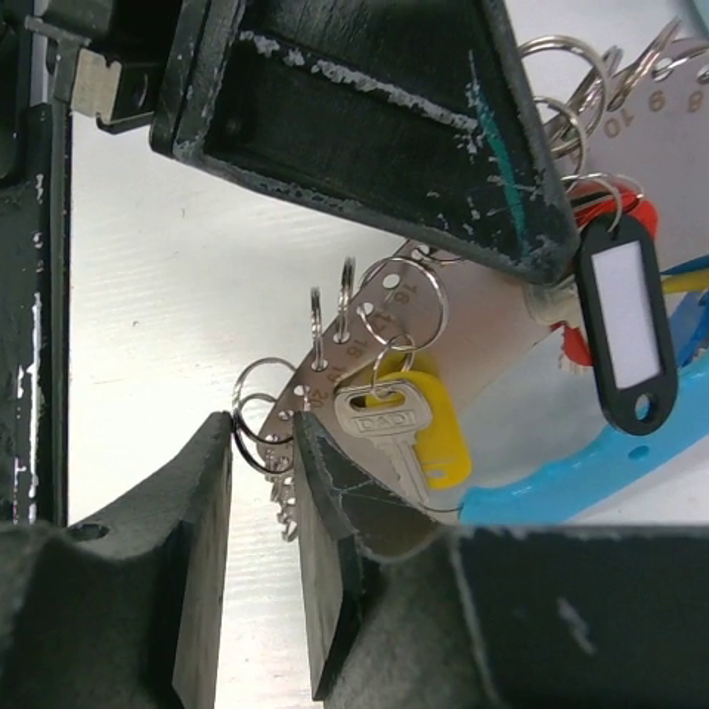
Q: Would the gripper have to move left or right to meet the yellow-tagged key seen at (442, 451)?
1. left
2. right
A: 2
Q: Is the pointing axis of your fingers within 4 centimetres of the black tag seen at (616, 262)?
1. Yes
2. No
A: 2
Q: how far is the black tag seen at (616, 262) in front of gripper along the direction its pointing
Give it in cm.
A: 0.8 centimetres
